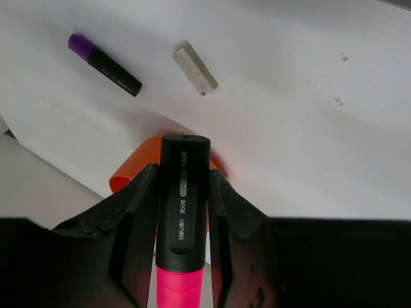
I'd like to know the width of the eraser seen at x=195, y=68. Close to 2.3cm.
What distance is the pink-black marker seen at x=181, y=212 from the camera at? It's roughly 14.4cm from the lens.
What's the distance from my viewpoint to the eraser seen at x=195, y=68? Depth: 28.7cm.
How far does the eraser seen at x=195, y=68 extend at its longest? About 5.6cm, I think.
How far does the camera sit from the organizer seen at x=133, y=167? About 35.2cm from the camera.
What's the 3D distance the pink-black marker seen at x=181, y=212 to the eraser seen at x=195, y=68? I get 17.8cm.
